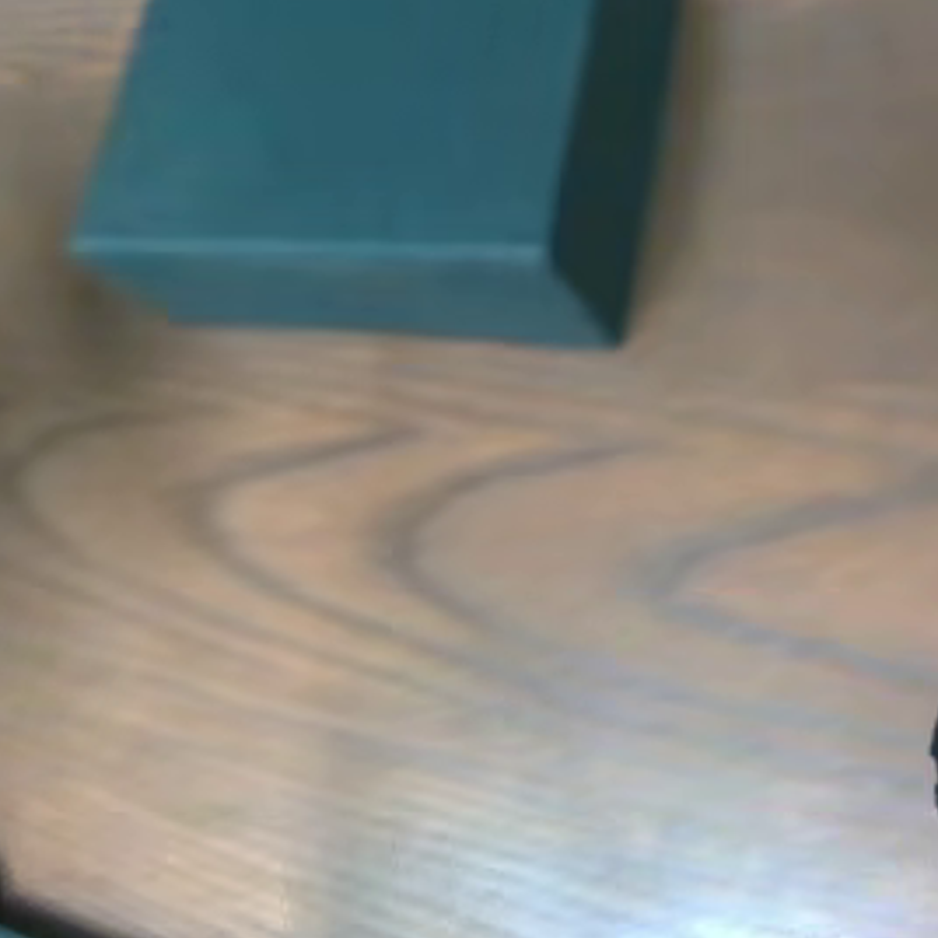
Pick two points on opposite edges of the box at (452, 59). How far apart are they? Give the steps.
True size ≈ 21.1 cm
Edge pixels: (139, 41), (666, 72)
Size in the image = √((666 − 139)² + (72 − 41)²) = 528 px
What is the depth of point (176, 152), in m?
0.434
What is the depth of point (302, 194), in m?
0.396
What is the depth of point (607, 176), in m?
0.386
